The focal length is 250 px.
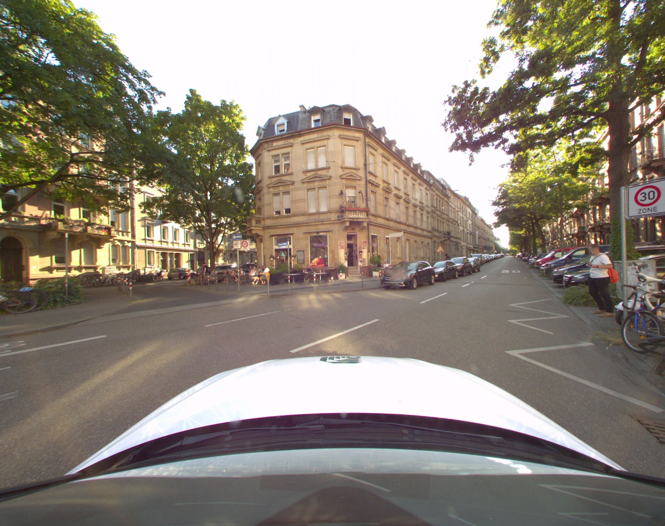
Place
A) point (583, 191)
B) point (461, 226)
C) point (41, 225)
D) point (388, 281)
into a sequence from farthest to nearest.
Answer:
1. point (461, 226)
2. point (41, 225)
3. point (583, 191)
4. point (388, 281)

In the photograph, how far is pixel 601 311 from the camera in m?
6.31

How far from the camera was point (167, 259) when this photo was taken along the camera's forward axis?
33.5 m

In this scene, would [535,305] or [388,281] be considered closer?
[535,305]

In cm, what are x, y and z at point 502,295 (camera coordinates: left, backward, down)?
(-672, -1012, 135)

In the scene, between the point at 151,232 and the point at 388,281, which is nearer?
the point at 388,281

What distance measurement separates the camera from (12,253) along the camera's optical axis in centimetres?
1777

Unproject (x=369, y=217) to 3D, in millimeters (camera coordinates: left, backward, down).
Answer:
(-2775, -21719, -3751)

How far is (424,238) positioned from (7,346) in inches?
1389

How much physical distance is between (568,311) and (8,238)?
31393mm

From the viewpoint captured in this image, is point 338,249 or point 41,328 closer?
point 41,328

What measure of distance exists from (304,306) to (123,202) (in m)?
14.0

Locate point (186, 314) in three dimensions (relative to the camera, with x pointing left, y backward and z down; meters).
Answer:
(5.24, -8.65, 1.82)

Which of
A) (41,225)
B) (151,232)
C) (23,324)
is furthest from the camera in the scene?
(151,232)

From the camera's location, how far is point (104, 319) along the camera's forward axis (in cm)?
802

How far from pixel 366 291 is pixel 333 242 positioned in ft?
27.3

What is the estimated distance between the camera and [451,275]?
18450mm

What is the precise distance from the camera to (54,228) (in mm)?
19554

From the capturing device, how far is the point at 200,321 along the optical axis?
721cm

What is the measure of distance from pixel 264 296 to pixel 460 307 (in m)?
9.34

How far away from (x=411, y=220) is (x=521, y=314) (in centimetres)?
2502

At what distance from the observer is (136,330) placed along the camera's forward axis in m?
6.50

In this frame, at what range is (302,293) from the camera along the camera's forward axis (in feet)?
42.8
